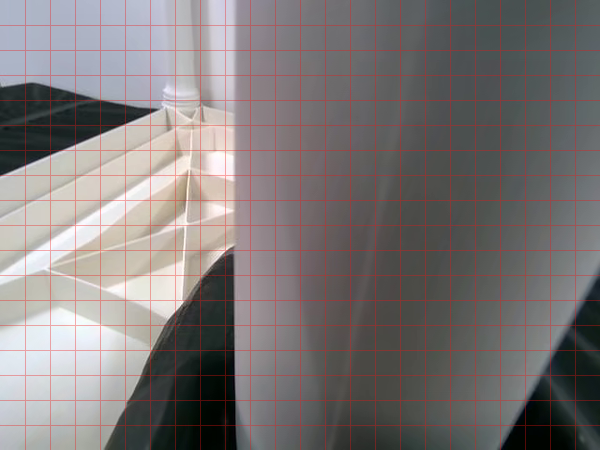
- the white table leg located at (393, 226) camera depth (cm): 4.8
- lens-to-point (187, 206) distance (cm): 32.3
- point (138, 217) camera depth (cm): 31.4
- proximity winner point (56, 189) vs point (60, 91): point (56, 189)
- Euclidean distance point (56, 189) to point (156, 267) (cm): 15.5
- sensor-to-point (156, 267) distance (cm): 27.3
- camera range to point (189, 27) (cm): 45.2
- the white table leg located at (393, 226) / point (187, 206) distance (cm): 29.7
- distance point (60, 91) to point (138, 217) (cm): 43.2
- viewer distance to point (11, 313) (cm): 22.5
